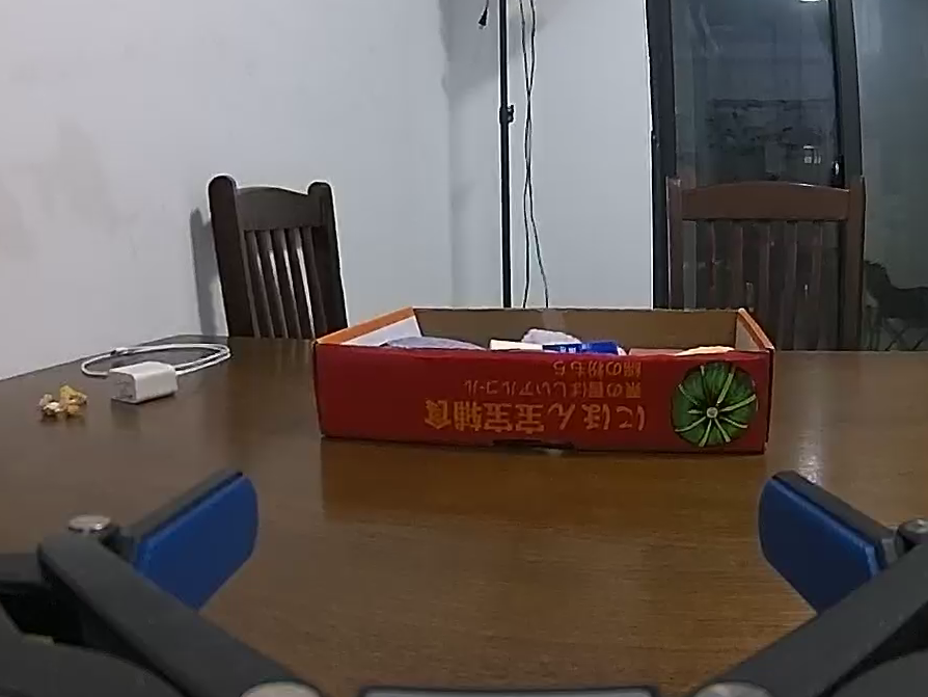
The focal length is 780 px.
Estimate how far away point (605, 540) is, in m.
0.367
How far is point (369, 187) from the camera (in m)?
1.717
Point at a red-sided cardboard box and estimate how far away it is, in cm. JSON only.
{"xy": [655, 397], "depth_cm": 49.0}
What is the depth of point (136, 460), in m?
0.485
